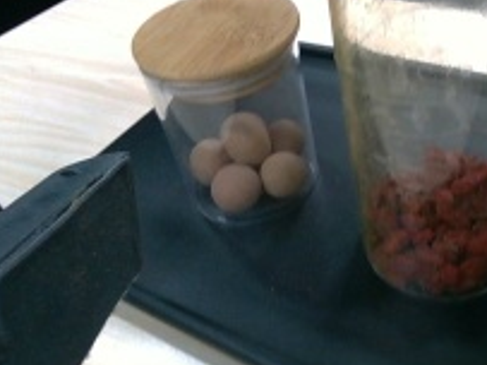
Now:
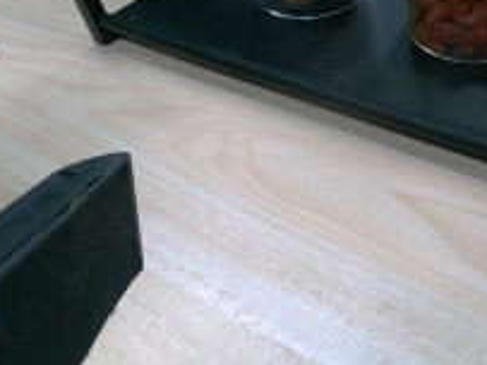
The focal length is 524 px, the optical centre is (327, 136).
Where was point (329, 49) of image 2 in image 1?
[273, 274]
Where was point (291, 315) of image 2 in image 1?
out of view
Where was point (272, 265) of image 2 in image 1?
out of view
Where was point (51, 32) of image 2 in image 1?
out of view
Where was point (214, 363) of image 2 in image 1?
out of view
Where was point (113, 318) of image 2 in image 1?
out of view
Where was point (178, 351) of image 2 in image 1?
out of view
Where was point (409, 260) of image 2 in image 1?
out of view
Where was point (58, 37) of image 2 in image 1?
out of view
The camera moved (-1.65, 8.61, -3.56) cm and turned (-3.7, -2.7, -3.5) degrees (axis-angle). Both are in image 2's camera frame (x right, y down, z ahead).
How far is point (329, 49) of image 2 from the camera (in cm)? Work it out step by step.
Match in image 1: (273, 274)
Lens distortion: small
Without the rotation = (273, 274) rotated by (3.7, 2.7, 3.5) degrees = (291, 235)
Disparity in y = 235 - 49 = 186 px
Pixels from centre = 235 - 136 = 99 px
Depth = (focal length * move down - pixels from centre * move ahead) / disparity = (524 * 8.61 - 99 * (-3.56)) / 186 = (4511.64 - (-352.44)) / 186 = 4864.08 / 186 = 26.2 cm
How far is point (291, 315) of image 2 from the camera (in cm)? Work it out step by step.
Match in image 1: out of view, so can't triangulate
Depth by eye ~ 16.5 cm
